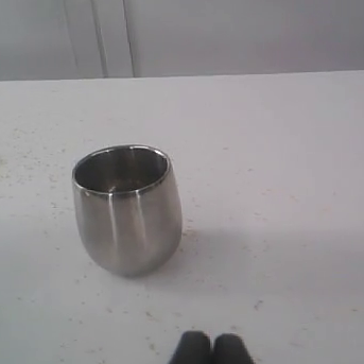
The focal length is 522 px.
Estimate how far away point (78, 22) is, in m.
0.80
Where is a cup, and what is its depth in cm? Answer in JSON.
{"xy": [127, 210], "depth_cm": 35.3}
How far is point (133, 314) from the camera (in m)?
0.36
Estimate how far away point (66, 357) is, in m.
0.34
